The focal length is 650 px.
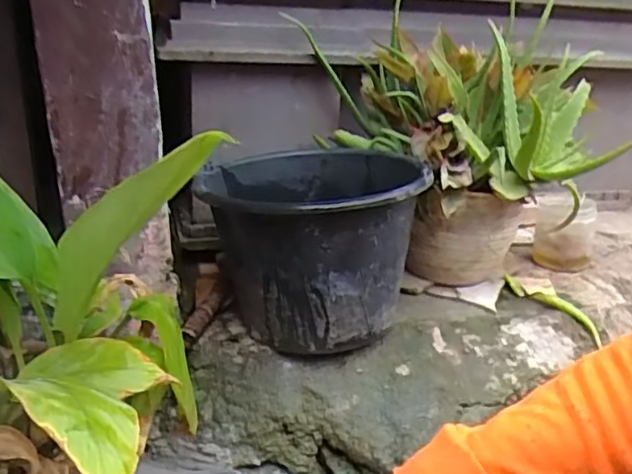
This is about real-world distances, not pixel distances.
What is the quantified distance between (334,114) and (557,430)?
2.470 ft

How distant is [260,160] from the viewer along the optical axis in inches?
36.75

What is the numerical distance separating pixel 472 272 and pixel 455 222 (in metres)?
0.103

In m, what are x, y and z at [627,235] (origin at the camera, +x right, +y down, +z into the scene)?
(0.585, -0.002, 1.211)

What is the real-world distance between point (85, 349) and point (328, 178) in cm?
51.4

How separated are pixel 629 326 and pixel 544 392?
0.553m

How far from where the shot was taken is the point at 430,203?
90.1cm

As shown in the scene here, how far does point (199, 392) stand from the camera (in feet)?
2.573

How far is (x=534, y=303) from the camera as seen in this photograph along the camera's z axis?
929 millimetres

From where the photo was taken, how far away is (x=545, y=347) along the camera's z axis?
849mm

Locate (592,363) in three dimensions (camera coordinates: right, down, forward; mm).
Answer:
(180, 82, 421)

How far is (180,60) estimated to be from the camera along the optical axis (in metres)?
0.933

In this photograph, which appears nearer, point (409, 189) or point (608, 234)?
point (409, 189)

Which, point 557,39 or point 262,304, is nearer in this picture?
point 262,304

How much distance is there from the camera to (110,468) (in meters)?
0.328

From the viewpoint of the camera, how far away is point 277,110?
103.2 cm

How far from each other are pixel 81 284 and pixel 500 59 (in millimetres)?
618

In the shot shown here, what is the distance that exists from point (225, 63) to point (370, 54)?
0.233 m

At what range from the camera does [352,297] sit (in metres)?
0.746

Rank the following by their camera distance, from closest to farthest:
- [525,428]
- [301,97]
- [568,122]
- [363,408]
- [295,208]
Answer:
[525,428] → [295,208] → [363,408] → [568,122] → [301,97]

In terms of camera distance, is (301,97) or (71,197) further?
(301,97)

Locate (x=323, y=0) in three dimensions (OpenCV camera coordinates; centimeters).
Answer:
(1.2, -36.7, 100.3)

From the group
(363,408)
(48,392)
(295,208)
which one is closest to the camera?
(48,392)
